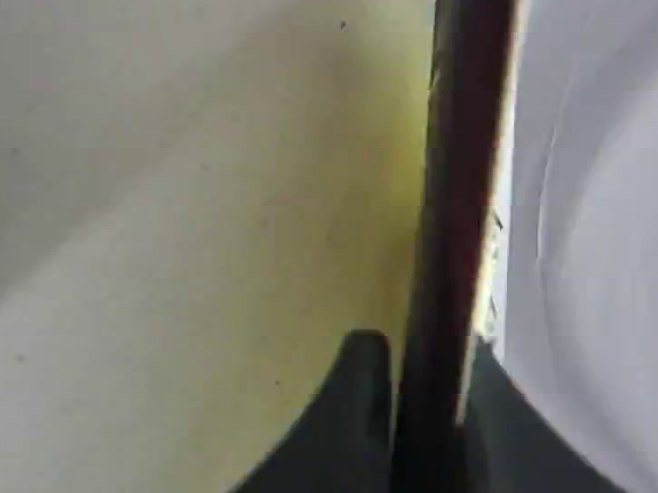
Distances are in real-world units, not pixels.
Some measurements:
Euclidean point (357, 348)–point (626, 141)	120.5 centimetres.
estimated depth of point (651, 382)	143.8 centimetres.
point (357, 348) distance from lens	11.0 centimetres.
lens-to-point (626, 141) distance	121.3 centimetres.
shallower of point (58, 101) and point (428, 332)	Point (428, 332).
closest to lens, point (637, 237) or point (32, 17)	Point (32, 17).
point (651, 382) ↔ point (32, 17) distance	148.9 centimetres.
